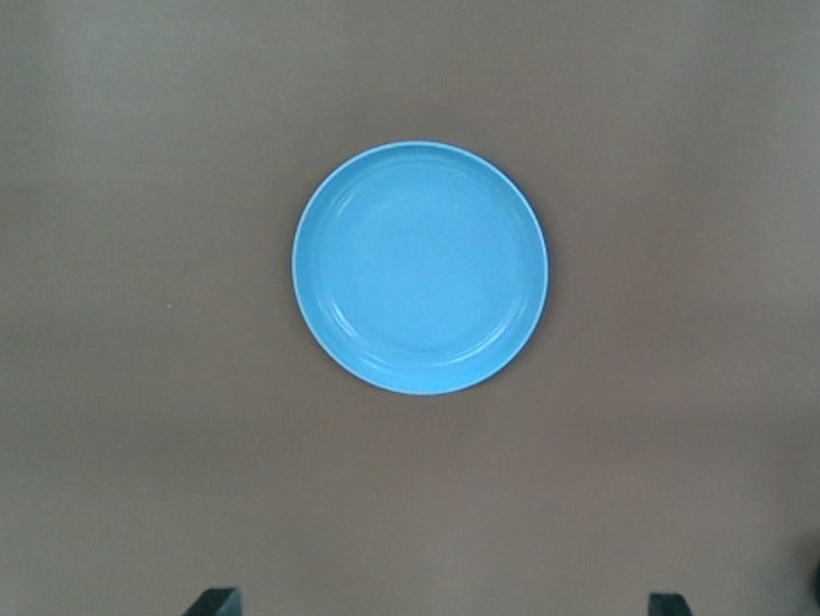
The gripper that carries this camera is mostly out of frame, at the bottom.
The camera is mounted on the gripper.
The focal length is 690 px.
(1) Give the fingertip-relative position of the blue plate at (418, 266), gripper frame. Round it.
Solution: left: 5 cm, up: 9 cm and forward: 41 cm
